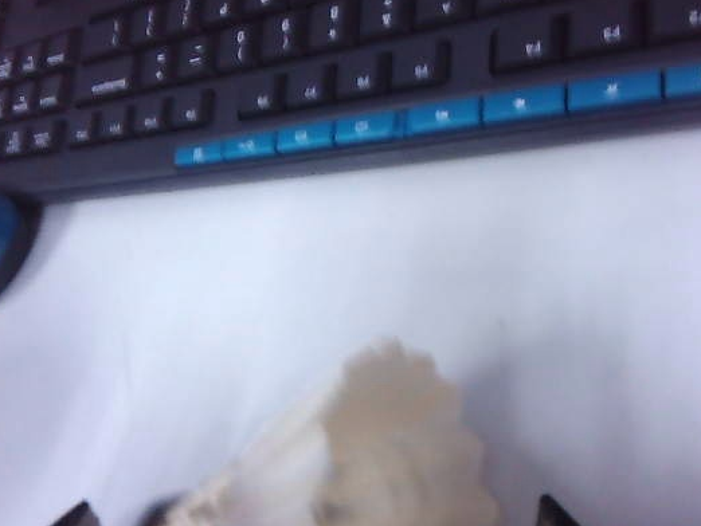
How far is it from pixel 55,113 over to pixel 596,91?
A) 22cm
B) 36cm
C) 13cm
A) 22cm
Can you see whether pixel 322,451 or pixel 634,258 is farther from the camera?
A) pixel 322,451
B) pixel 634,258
B) pixel 634,258
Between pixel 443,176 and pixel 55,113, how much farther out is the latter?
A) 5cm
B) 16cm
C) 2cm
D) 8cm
D) 8cm
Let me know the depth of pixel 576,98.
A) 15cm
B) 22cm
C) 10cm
A) 15cm
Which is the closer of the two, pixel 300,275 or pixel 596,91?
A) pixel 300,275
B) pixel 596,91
B) pixel 596,91
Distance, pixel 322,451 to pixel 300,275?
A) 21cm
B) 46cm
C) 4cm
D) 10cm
D) 10cm
